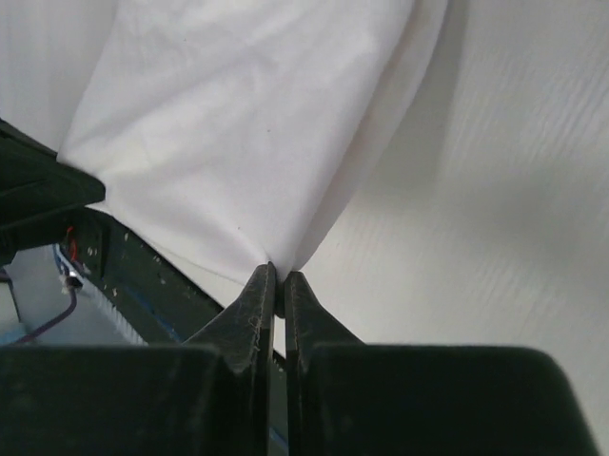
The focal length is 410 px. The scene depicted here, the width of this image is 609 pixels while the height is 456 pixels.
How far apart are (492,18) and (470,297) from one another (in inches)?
4.77

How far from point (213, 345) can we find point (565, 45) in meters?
0.17

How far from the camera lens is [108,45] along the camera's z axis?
0.927 ft

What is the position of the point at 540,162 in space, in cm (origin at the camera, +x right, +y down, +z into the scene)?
(9.4, -2.6, 16.7)

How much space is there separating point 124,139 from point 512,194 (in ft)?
0.73

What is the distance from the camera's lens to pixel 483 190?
0.18 meters

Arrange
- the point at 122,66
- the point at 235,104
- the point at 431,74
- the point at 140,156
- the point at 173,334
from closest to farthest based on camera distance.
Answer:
the point at 431,74 < the point at 235,104 < the point at 140,156 < the point at 122,66 < the point at 173,334

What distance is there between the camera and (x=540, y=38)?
0.521 feet

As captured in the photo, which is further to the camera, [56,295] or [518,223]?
[56,295]

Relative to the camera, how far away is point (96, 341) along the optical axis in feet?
1.66

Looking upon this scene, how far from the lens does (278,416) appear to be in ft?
0.37

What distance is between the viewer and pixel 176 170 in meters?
0.22

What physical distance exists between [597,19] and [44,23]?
0.50 m

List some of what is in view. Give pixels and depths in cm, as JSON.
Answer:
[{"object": "cloth", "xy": [245, 142], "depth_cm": 19.6}]

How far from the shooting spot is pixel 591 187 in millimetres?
158

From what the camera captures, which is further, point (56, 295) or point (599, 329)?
point (56, 295)

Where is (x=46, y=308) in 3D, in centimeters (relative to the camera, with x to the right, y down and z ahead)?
(-40.1, 12.4, 61.8)

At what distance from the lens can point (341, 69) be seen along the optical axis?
16.8 centimetres
